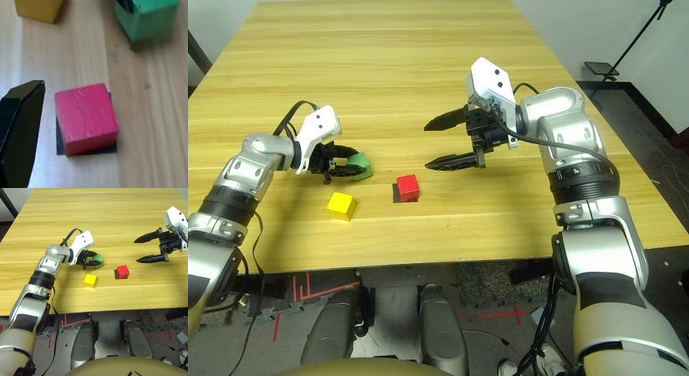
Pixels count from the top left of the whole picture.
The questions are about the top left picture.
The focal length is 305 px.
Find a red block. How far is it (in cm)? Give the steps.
Position in the image: (85, 117)
Opposite edges: (79, 87), (94, 150)
Apparent size = sqrt((94 - 79)^2 + (150 - 87)^2) = 65 px
Real size: about 5.1 cm
Depth = focal length * real size / apparent size = 305 * 5.1 / 65 = 23.9 cm
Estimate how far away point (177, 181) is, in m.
0.240
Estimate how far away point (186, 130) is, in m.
0.263
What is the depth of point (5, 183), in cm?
8.4
